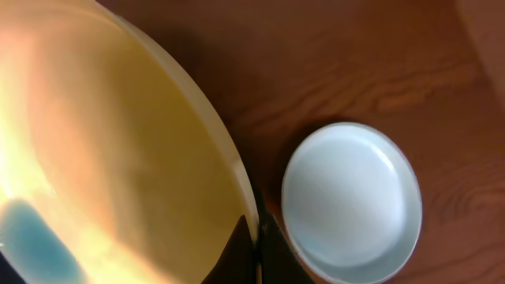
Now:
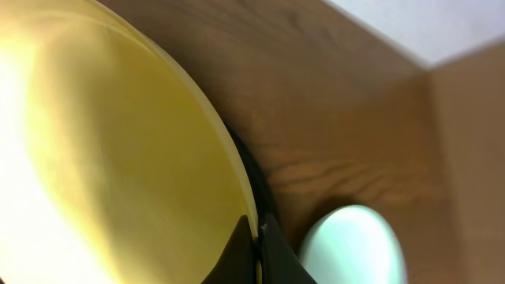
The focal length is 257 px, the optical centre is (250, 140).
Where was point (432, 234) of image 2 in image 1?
[459, 127]
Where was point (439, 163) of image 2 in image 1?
[458, 44]
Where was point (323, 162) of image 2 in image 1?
[292, 93]
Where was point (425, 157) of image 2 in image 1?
[434, 44]
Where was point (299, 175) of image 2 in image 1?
[265, 114]
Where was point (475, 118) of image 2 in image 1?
out of view
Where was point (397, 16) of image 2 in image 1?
out of view
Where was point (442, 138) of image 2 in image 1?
[457, 13]
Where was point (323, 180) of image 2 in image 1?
[296, 110]
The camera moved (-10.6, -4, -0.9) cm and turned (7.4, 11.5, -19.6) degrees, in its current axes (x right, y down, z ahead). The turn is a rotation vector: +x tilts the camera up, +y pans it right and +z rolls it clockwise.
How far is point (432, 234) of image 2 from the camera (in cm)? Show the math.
Match in image 1: (459, 127)
Lens distortion: small
Without the rotation = (459, 127) rotated by (-7.4, -11.5, 19.6) degrees = (376, 215)
Disparity in x = 376 - 432 = -56 px
Pixels from centre = 376 - 250 = 126 px
Depth = (focal length * move right - pixels from centre * move ahead) / disparity = (257 * (-10.6) - 126 * (-0.9)) / (-56) = (-2724.2 - (-113.4)) / (-56) = -2610.8 / (-56) = 46.6 cm
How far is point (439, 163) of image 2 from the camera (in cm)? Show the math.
Match in image 1: (458, 44)
Lens distortion: small
Without the rotation = (458, 44) rotated by (-7.4, -11.5, 19.6) degrees = (392, 145)
Disparity in x = 392 - 439 = -47 px
Pixels from centre = 392 - 250 = 142 px
Depth = (focal length * move right - pixels from centre * move ahead) / disparity = (257 * (-10.6) - 142 * (-0.9)) / (-47) = (-2724.2 - (-127.8)) / (-47) = -2596.4 / (-47) = 55.2 cm
